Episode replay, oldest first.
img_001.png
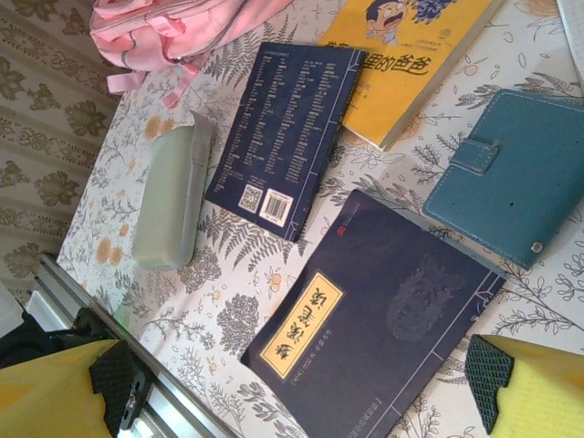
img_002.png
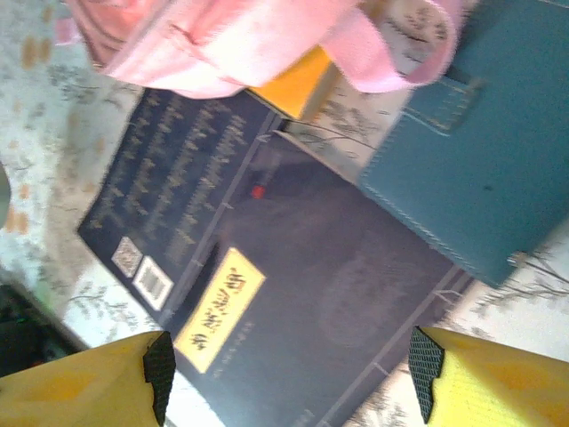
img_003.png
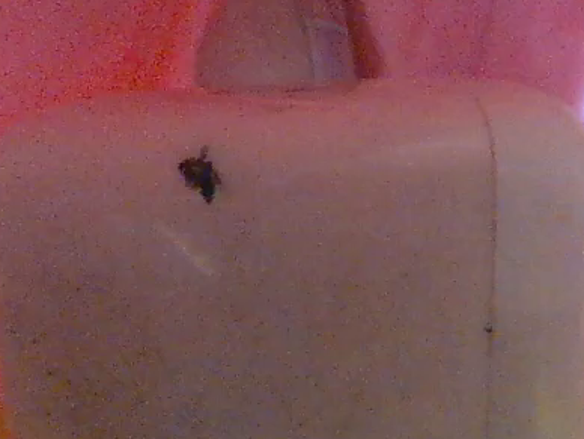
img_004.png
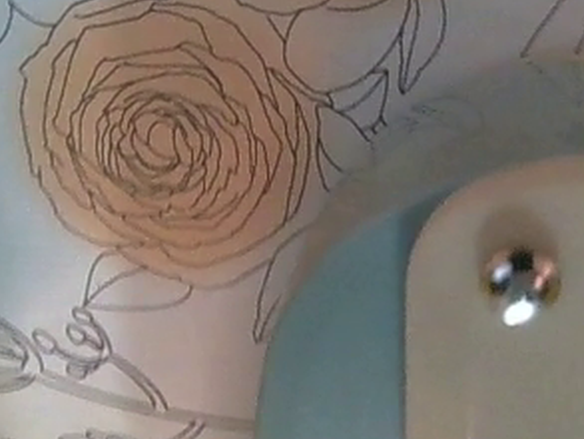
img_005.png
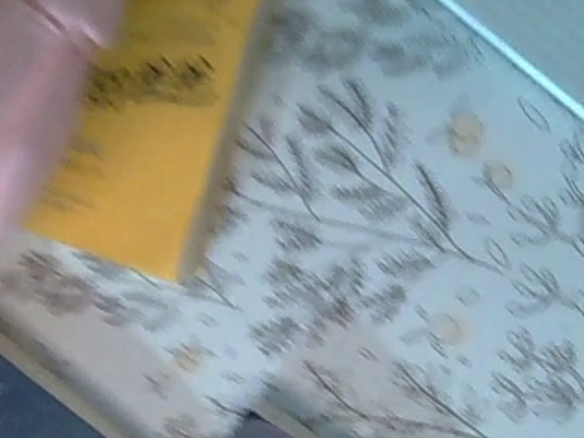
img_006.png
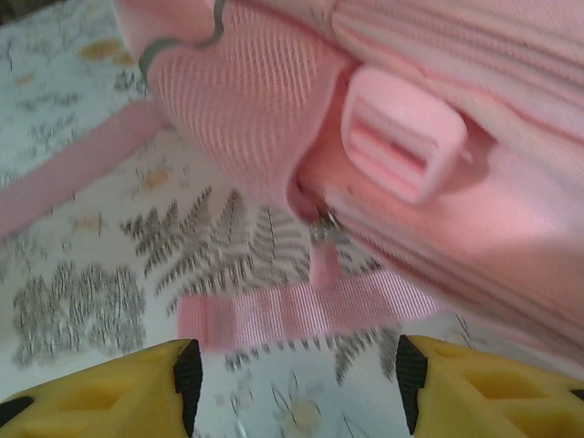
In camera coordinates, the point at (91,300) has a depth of 16.9 centimetres.
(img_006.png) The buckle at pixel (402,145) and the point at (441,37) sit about 2.7 centimetres from each other.
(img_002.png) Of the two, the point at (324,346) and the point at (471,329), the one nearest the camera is the point at (471,329).
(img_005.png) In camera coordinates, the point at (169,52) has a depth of 26.8 centimetres.
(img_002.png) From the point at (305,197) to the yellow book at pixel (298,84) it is 6.1 centimetres.
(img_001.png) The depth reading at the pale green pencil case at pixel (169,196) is 39.7 centimetres.
